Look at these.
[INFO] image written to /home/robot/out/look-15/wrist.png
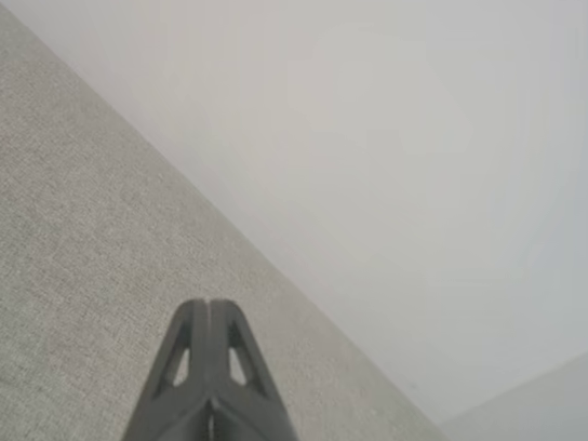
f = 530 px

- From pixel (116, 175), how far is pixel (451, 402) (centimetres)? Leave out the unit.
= 71.9
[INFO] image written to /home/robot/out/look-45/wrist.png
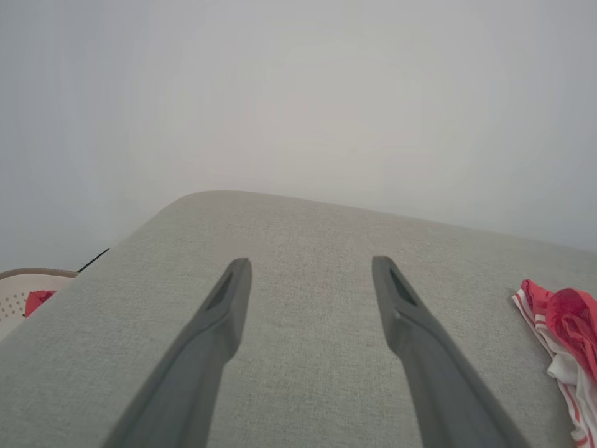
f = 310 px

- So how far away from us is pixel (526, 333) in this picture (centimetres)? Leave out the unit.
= 28.4
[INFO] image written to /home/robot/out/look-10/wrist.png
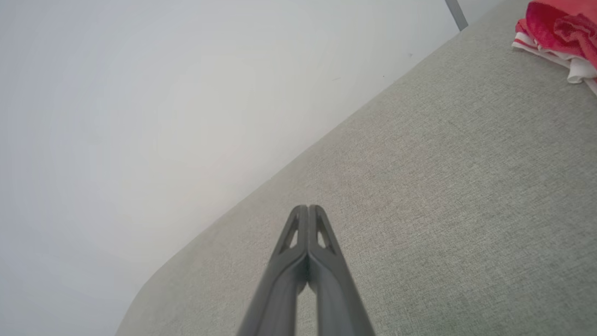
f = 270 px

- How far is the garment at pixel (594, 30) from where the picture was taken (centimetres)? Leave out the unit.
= 16.1
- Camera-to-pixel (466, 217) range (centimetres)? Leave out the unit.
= 18.2
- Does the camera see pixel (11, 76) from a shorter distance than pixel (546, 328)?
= no
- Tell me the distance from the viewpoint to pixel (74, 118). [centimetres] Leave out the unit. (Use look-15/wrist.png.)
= 36.8
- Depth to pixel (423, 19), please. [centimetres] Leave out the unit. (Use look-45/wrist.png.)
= 51.4
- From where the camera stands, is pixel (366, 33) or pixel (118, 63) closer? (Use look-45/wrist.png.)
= pixel (366, 33)
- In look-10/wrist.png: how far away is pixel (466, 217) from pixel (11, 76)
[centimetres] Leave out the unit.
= 76.0
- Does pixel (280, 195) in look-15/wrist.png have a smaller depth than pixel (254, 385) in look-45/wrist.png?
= no
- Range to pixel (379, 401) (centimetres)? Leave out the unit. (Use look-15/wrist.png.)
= 47.0
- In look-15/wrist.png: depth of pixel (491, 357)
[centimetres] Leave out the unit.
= 83.9
